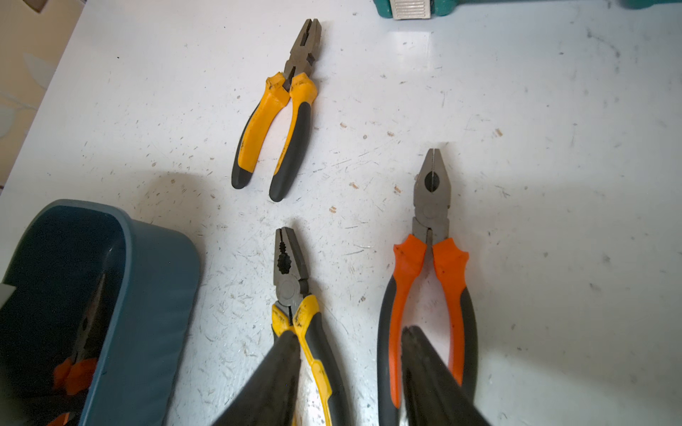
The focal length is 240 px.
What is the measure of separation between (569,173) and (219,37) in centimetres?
37.0

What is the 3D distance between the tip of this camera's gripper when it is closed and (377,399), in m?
0.086

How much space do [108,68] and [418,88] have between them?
46.9 cm

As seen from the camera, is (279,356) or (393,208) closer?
(279,356)

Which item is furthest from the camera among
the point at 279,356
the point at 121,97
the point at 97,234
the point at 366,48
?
the point at 121,97

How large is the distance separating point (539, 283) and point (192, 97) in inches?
14.37

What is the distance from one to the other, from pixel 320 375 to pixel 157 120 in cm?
32.7

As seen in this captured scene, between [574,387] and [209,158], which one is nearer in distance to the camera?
[574,387]

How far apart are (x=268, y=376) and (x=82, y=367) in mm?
276

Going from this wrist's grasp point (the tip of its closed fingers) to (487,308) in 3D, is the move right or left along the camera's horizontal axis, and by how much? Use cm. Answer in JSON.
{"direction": "right", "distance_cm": 8.0}

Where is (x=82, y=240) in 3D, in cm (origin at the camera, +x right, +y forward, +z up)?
(-26.1, 23.5, -3.0)

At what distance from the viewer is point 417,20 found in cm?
20.5

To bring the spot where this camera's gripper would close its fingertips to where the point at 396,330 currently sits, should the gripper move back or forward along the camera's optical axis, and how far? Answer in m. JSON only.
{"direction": "forward", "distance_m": 0.049}

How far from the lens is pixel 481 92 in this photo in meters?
0.173

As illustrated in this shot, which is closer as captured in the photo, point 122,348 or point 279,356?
point 279,356

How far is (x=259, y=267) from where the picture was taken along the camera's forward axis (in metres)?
0.200

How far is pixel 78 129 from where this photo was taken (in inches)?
13.72

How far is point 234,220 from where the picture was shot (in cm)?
22.0

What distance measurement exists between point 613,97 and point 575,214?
0.074 metres

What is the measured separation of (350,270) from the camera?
0.574 ft

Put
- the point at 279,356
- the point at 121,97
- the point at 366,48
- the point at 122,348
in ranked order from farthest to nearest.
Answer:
the point at 121,97 → the point at 366,48 → the point at 122,348 → the point at 279,356

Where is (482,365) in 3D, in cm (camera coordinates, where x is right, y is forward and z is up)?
(7.9, 13.8, -8.4)

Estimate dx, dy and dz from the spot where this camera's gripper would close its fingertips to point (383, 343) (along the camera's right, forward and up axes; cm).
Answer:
(1.7, 4.9, -2.4)

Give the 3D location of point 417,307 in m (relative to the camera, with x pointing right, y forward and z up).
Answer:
(0.046, 0.156, -0.060)

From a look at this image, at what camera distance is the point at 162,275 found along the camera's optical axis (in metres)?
0.178

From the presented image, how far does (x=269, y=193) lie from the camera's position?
19.7 cm

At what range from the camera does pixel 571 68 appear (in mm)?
158
